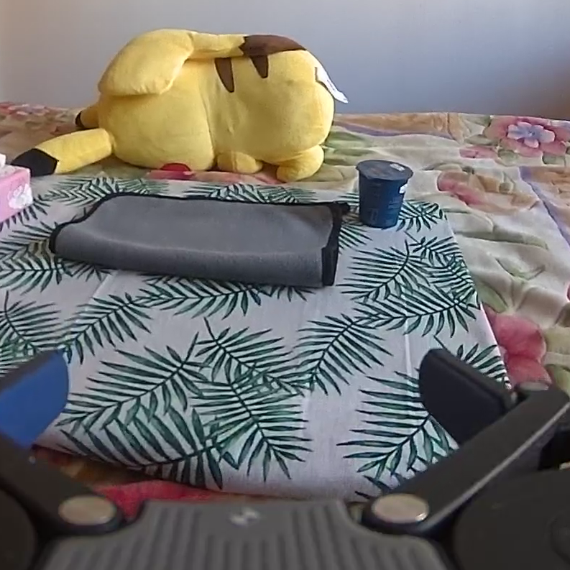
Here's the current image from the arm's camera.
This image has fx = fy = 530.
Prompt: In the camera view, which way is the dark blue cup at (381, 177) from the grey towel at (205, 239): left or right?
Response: right

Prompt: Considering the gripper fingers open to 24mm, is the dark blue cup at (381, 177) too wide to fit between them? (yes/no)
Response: Yes

